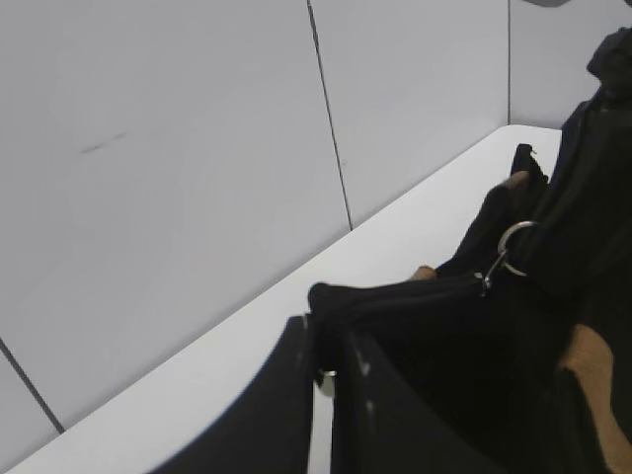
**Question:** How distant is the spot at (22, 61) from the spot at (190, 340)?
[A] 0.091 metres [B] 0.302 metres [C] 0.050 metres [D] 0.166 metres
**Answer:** B

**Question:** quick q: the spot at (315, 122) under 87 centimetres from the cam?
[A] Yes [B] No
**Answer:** A

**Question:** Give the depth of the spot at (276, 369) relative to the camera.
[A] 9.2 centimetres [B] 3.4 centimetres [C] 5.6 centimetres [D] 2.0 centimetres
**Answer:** A

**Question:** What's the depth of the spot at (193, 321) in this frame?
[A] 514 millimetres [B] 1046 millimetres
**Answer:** A

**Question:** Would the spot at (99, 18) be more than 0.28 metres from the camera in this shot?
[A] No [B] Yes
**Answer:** B

